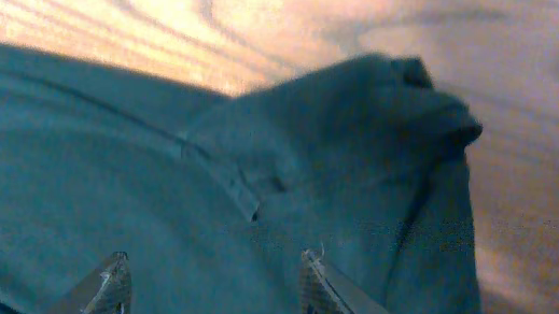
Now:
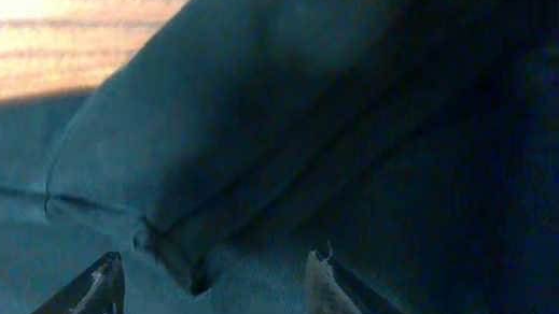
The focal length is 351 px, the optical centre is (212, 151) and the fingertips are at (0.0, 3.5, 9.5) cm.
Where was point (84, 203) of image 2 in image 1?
[205, 154]
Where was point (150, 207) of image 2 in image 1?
[241, 170]
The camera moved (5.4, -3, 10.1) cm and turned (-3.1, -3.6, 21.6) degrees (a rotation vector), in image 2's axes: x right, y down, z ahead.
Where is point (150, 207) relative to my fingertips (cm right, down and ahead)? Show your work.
In image 1: (241, 170)
Lens distortion: small
Corrected for the turn = (241, 170) rotated by (3.1, 3.6, -21.6) degrees = (264, 135)
Shift in x = 264 - 150 = 114 px
Pixels from centre = 264 - 212 = 52 px
Depth = (focal length * move right - pixels from centre * move ahead) / shift = (351 * 5.4 - 52 * 10.1) / 114 = (1895.4 - 525.2) / 114 = 1370.2 / 114 = 12.0 cm
Right of the camera = (x - centre x) * depth / focal length = (150 - 212) * 12.0 / 351 = -2.1 cm
Down from the camera = (y - centre y) * depth / focal length = (207 - 151) * 12.0 / 351 = 1.9 cm
Offset = (right, down, depth) - fingertips = (-2.1, 1.9, 12.0) - (0.0, 3.5, 9.5) = (-2.1, -1.6, 2.5) cm
Is that point where the fingertips would close? no
